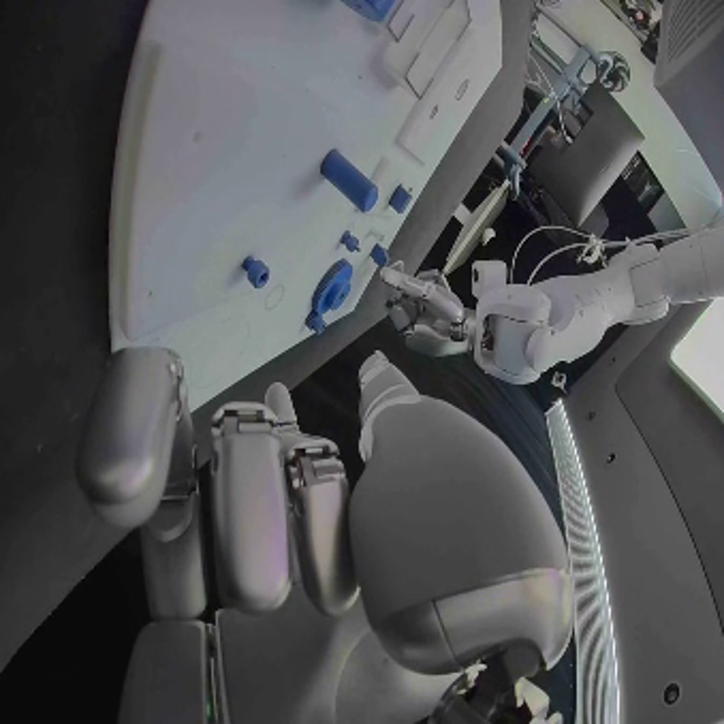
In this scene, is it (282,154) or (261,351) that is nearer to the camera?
(282,154)

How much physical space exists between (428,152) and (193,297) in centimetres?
28.6

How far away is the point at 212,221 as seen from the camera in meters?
0.121

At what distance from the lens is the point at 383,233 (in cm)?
37.6

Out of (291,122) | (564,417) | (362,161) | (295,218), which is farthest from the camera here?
(564,417)

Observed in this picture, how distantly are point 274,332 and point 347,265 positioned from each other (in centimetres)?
10.2

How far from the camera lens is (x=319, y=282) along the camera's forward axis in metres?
0.307

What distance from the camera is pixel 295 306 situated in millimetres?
295

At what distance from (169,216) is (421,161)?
286mm

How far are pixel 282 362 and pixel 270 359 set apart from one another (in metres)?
0.053

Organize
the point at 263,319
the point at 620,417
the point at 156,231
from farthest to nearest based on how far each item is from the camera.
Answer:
the point at 620,417
the point at 263,319
the point at 156,231

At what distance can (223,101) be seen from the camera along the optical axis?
87mm

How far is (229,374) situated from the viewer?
25.5 cm

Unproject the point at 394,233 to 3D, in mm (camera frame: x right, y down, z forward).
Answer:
(47, -154, 417)

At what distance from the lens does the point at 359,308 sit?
557 millimetres

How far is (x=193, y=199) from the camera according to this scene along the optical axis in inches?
4.10

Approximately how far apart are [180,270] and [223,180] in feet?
0.129

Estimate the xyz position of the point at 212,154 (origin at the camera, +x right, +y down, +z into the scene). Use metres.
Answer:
(-0.060, -0.070, 0.099)

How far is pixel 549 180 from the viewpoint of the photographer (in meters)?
1.230

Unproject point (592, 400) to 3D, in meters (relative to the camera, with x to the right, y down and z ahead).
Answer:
(2.277, 0.240, 2.293)

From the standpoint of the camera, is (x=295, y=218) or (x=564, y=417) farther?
(x=564, y=417)

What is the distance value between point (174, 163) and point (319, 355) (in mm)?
435

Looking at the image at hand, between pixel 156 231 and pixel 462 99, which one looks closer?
pixel 156 231
